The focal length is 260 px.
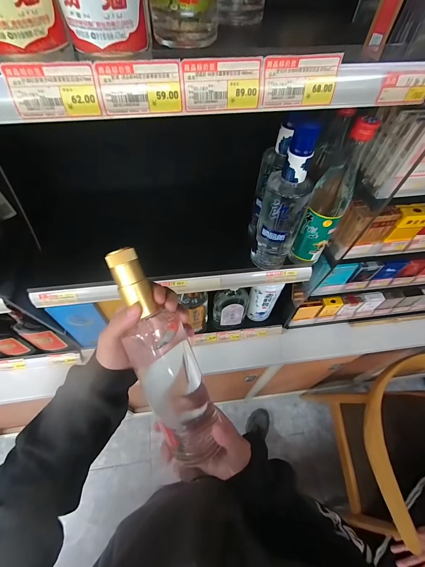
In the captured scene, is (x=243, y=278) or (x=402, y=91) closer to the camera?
(x=402, y=91)

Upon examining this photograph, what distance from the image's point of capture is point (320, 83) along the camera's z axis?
242mm

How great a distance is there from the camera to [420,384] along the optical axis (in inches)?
56.19

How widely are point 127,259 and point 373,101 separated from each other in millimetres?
299

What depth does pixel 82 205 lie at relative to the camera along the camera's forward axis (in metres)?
0.600

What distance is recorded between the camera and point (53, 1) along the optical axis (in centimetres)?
20.6

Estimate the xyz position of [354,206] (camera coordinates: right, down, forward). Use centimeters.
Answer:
(24.8, -13.5, 45.4)

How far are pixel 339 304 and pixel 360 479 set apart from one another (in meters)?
0.643

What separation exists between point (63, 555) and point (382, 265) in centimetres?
154.9

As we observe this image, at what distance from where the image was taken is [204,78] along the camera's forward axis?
22.9 centimetres

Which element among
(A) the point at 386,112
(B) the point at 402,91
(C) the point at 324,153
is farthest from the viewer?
(C) the point at 324,153

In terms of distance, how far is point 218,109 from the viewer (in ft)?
0.806

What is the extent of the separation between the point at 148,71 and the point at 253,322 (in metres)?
0.656

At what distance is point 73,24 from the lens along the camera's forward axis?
20.8 cm

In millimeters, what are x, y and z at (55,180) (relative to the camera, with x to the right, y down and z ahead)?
(-330, -216, 546)

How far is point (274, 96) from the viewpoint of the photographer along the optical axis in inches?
9.60

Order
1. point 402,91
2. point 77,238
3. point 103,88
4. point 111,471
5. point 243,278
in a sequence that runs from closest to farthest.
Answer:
point 103,88 → point 402,91 → point 243,278 → point 77,238 → point 111,471

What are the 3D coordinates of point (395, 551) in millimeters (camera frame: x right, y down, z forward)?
(496, 727, 704)

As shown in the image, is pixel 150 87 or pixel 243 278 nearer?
pixel 150 87

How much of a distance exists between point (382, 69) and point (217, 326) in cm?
62.2

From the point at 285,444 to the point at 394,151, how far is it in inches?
54.59

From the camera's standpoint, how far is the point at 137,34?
22.2cm

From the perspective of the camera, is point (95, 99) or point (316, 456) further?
point (316, 456)
